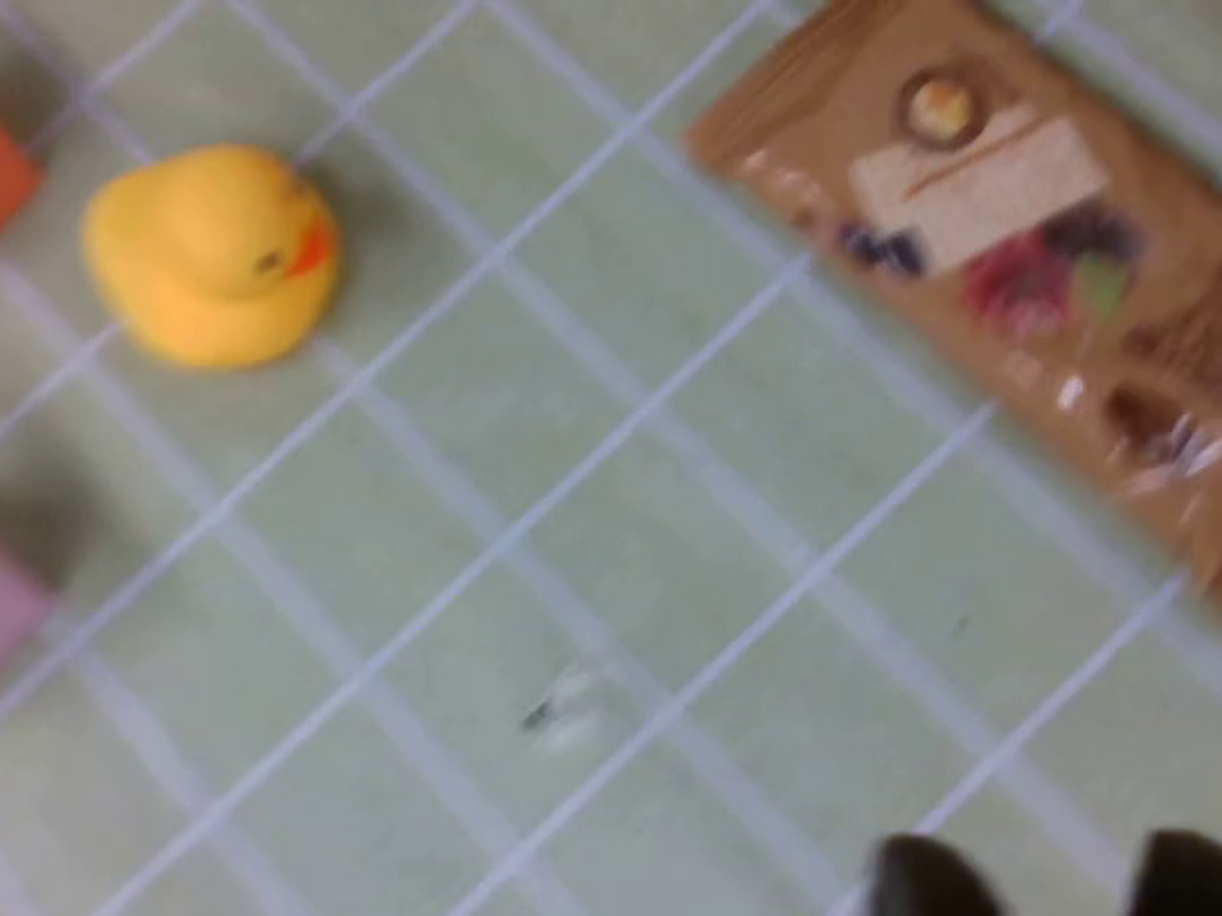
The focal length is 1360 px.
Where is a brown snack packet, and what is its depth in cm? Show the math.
Position in the image: (935, 156)
Edge pixels: (959, 361), (1149, 135)
Size in pixels = sqrt((1149 - 959)**2 + (361 - 135)**2) = 295 px
Physical size ~ 5.7 cm
Depth = focal length * physical size / size in pixels = 1360 * 5.7 / 295 = 26.3 cm
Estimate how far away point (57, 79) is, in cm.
31.4
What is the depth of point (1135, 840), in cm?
25.3
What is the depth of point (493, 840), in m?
0.265
